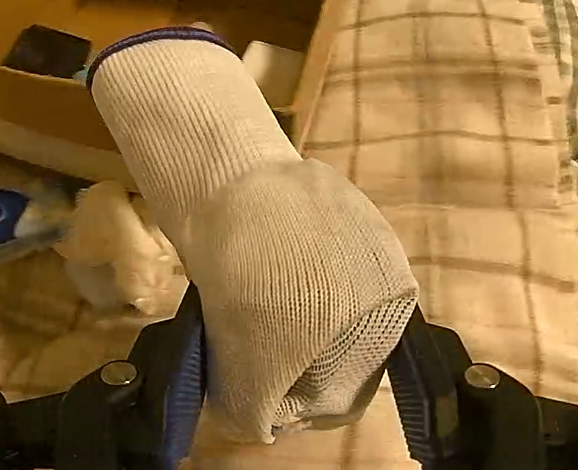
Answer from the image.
Question: Pixel x=510, y=268 nearer to the lens than pixel x=106, y=4?
1. Yes
2. No
Answer: 1. Yes

Question: Could you estimate how far pixel x=91, y=123 is from the camera?
1. 7.9 in
2. 41.7 in
3. 23.9 in
4. 13.7 in
Answer: 1. 7.9 in

Question: Could you estimate how far pixel x=420, y=323 is from the camera?
1. 7.0 in
2. 2.0 in
3. 3.8 in
Answer: 3. 3.8 in

Question: hey which is further back, pixel x=49, y=218 or pixel x=301, y=422
1. pixel x=301, y=422
2. pixel x=49, y=218
Answer: 2. pixel x=49, y=218

Question: Does the gap between the lens and pixel x=196, y=214 exceed 10 in?
1. No
2. Yes
Answer: 1. No

Question: What's the length of the vector from pixel x=420, y=323 to pixel x=196, y=214?
1. 1.1 in
2. 4.1 in
3. 0.6 in
4. 2.2 in
Answer: 4. 2.2 in

